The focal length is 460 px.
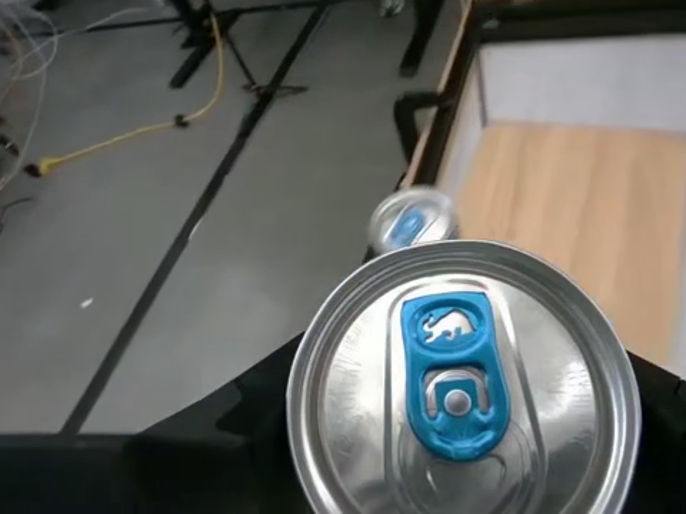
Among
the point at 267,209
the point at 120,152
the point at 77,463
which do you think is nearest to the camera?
the point at 77,463

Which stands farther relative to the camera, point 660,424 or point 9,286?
point 9,286

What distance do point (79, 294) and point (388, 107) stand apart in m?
1.53

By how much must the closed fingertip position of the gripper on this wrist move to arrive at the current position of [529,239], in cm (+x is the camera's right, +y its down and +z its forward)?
(14.4, -3.6, 28.7)

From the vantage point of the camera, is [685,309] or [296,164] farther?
[296,164]

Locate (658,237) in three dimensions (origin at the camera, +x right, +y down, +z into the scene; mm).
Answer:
(260, -16, 356)

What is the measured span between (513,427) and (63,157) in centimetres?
309.4

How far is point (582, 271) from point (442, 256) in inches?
13.05

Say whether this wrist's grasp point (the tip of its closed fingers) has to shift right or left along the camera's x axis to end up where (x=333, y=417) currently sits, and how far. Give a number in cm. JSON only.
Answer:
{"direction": "left", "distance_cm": 2.2}

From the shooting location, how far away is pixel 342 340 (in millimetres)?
80

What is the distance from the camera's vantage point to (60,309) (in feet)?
6.55

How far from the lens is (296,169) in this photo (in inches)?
79.78

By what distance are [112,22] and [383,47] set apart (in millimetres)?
2406

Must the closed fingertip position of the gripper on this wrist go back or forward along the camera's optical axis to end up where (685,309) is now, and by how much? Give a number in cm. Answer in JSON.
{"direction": "forward", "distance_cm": 25.3}

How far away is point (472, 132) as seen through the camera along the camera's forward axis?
548mm

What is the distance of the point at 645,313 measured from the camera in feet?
1.07

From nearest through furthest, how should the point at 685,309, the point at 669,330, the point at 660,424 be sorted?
the point at 660,424, the point at 669,330, the point at 685,309

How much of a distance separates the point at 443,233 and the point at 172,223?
1.98m

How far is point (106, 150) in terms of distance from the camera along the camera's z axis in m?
2.59

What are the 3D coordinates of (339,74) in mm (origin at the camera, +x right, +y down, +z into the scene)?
(-12, -913, 2336)

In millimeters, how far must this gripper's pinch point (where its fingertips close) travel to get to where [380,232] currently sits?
171

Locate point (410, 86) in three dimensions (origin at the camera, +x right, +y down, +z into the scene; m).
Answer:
(0.315, -0.782, 2.102)

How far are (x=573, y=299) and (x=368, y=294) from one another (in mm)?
35

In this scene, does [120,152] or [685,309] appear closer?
[685,309]

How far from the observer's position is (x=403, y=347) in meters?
0.08

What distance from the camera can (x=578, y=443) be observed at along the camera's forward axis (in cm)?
6.6

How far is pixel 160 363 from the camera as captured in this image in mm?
1661
